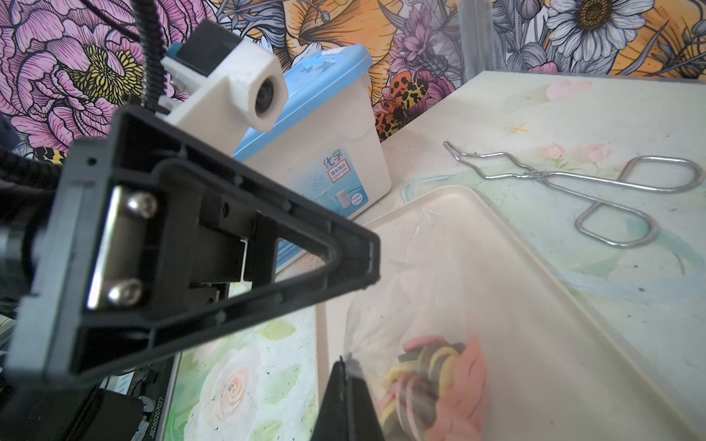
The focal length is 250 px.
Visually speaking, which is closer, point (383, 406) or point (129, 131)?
point (129, 131)

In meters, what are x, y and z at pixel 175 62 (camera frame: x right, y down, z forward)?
(-0.084, -0.077, 0.122)

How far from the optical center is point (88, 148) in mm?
70

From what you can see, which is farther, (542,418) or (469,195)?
(469,195)

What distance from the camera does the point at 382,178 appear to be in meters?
0.366

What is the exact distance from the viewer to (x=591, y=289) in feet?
0.635

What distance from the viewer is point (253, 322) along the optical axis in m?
0.075

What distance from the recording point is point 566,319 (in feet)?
0.609

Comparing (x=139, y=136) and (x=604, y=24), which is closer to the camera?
(x=139, y=136)

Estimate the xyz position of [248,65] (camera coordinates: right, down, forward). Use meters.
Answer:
(-0.047, -0.073, 0.117)

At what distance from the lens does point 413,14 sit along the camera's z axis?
1.552 feet

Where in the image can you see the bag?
[432, 375]

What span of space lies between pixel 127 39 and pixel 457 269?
56.8 cm

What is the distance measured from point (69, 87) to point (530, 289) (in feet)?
2.183

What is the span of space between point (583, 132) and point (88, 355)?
44.3 cm

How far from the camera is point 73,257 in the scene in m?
0.065

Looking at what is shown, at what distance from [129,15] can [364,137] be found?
407mm

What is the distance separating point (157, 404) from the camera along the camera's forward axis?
1.046 ft
